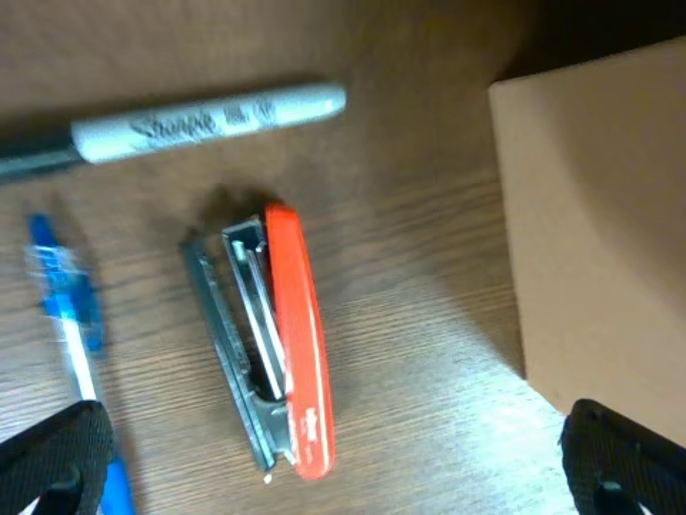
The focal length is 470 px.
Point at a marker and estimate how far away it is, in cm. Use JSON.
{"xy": [102, 140], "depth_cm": 14.5}
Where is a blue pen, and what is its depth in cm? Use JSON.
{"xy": [70, 299], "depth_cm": 15.7}
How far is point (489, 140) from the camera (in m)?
0.182
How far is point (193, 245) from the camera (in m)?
0.163
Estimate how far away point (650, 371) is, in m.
0.131
